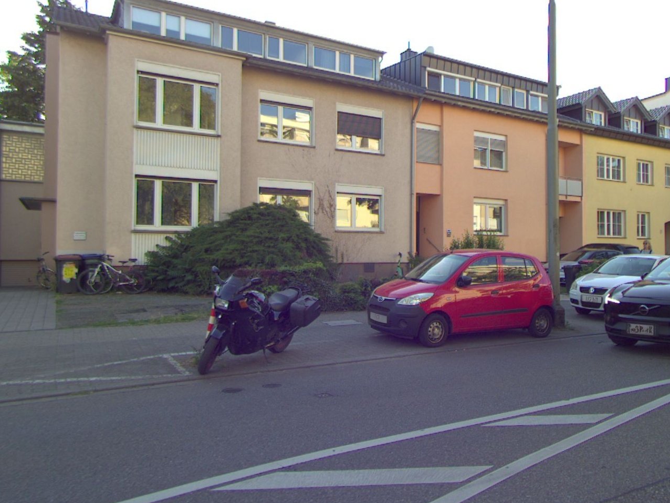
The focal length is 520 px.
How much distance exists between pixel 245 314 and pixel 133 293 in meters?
8.60

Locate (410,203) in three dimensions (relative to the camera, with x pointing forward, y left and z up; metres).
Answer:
(22.08, -3.29, 1.99)

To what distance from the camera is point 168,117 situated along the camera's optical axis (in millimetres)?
19010

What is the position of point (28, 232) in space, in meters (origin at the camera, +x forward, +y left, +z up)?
(25.41, 14.68, 0.90)

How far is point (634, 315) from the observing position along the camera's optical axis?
812 cm

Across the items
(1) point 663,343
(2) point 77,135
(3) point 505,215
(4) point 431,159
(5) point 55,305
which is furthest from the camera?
(3) point 505,215

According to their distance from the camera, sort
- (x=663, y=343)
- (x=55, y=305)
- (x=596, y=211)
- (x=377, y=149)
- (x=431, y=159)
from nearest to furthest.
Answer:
1. (x=663, y=343)
2. (x=55, y=305)
3. (x=377, y=149)
4. (x=431, y=159)
5. (x=596, y=211)

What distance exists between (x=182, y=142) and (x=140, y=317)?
7.91m

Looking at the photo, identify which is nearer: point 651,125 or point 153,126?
point 153,126

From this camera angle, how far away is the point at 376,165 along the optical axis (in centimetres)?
2136

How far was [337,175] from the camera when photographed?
20.5m

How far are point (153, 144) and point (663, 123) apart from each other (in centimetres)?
3186

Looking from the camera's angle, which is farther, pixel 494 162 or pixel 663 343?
pixel 494 162

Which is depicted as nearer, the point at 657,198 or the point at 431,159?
the point at 431,159

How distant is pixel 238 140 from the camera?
1853cm

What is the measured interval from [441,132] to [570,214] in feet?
32.6

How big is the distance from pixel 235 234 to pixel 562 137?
767 inches

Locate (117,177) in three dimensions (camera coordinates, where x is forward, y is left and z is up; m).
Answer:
(15.82, 6.53, 2.13)

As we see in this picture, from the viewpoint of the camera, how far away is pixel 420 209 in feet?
78.9

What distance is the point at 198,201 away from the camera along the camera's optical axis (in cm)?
2093

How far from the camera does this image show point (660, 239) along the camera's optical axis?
3410 cm

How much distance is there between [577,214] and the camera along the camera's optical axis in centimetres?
2732

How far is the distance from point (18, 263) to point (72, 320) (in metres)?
18.7
